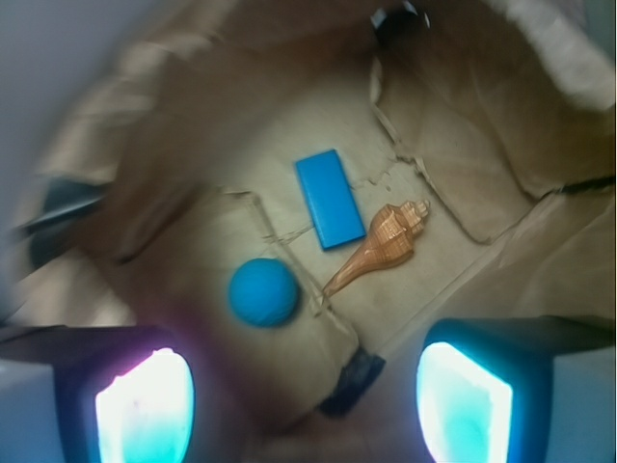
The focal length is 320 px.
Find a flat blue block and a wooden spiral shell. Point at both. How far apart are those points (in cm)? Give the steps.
Flat blue block: at (330, 200), depth ≈ 20.6 cm
Wooden spiral shell: at (381, 244), depth ≈ 19.2 cm
Offset in the image plane ≈ 4.1 cm
Depth offset = 20.6 - 19.2 = 1.4 cm
Distance = √(offset in the image plane² + depth offset²) = √(4.1² + 1.4²) = 4.3 cm
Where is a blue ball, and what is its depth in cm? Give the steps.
Pixel: (262, 292)
Edges: (228, 293), (300, 293)
Apparent size = 300 - 228 = 72 px
Physical size ≈ 4.5 cm
Distance = focal length × physical size / apparent size = 320 × 4.5 / 72 = 20.0 cm
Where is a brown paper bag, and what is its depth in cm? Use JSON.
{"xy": [194, 116], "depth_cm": 19.4}
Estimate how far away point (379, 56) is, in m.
0.22
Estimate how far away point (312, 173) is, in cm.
20.9
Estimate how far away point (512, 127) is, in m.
0.17
